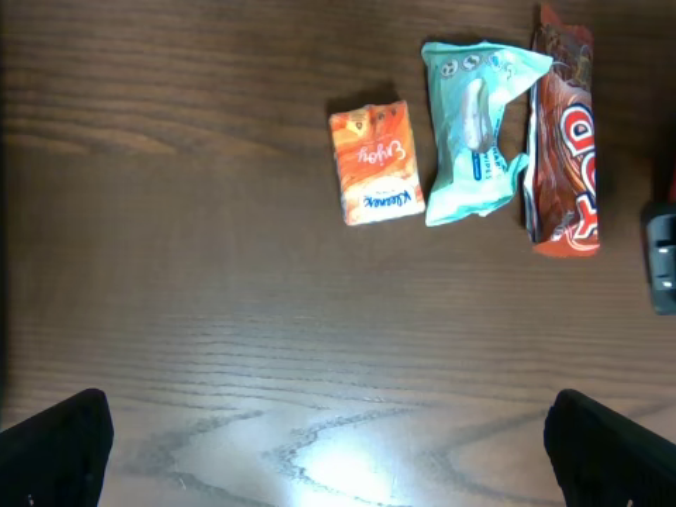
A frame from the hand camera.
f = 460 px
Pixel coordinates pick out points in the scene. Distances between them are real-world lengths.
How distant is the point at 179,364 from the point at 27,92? 21.6 centimeters
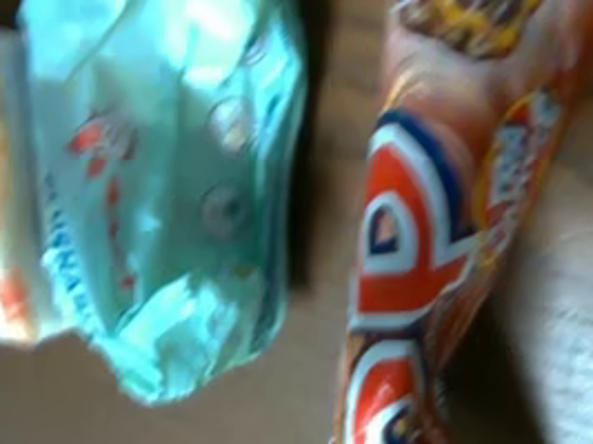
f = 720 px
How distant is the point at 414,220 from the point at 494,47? 2.8 centimeters
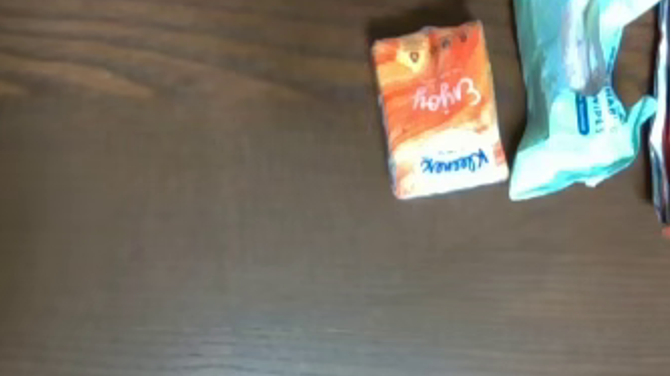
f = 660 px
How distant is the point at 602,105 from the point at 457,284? 10.8 centimeters
